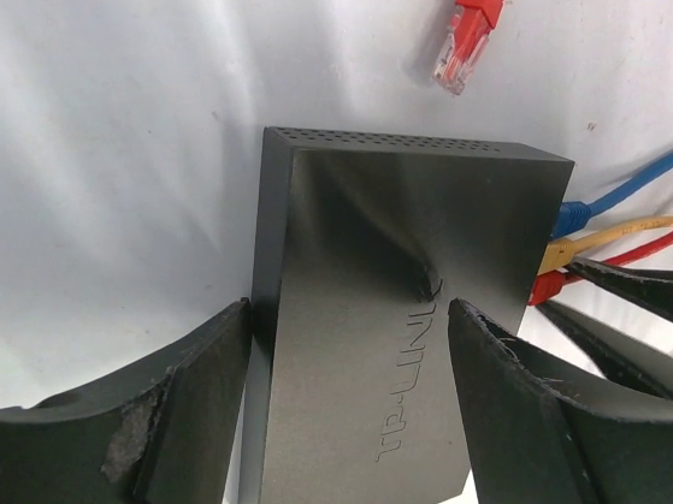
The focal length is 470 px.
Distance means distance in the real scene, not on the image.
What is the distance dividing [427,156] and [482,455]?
7.7 cm

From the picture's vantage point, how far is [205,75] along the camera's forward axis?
11.9 cm

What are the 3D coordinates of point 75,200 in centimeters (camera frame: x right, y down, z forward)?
(-6.5, -1.3, 11.9)

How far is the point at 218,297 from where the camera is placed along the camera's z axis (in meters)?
0.148

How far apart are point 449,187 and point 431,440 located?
4.13 inches

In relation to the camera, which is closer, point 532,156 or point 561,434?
point 561,434

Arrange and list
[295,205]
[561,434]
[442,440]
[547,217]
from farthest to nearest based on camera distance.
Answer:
[442,440]
[547,217]
[295,205]
[561,434]

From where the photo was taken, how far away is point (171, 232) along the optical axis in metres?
0.133

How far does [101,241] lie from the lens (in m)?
0.126

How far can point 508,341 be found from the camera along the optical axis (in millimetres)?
103

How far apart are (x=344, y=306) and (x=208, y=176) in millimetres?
53

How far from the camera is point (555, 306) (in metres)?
0.205

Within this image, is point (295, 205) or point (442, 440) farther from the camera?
point (442, 440)

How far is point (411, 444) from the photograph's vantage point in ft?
0.586

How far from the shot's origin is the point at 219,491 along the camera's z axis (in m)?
0.113

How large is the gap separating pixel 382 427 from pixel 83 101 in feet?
0.444

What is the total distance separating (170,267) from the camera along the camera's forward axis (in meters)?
0.137

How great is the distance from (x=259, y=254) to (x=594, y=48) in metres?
0.144

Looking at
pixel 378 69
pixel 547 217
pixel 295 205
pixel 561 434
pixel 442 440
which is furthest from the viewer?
pixel 442 440

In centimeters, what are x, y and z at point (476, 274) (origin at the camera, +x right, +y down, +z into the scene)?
(4.7, 0.8, 15.5)

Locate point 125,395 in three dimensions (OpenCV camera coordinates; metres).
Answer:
(-0.034, 0.023, 0.078)

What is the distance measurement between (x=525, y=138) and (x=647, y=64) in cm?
6.5
